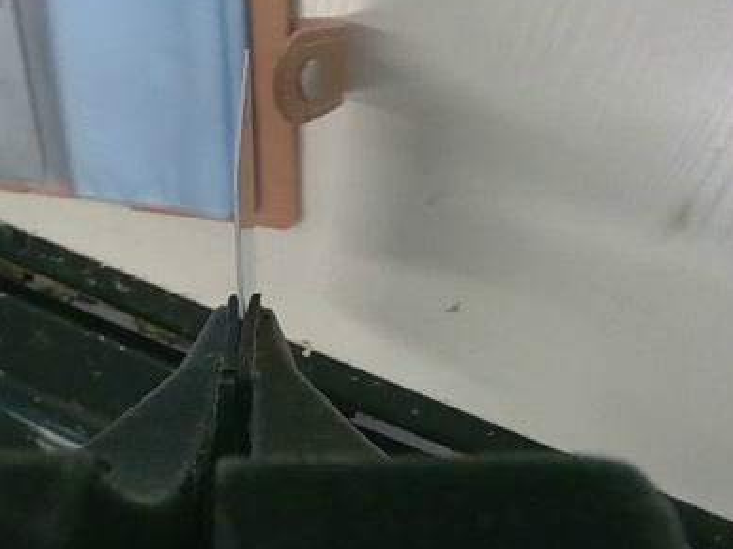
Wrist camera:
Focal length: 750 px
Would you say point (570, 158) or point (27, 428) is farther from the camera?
That would be point (27, 428).
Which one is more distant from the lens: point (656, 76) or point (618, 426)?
Point (618, 426) is deeper.
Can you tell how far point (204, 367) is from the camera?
11 cm from the camera.
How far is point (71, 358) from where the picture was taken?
29 cm from the camera.
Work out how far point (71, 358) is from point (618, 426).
About 20 cm apart.
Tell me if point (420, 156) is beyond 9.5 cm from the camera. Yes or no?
yes
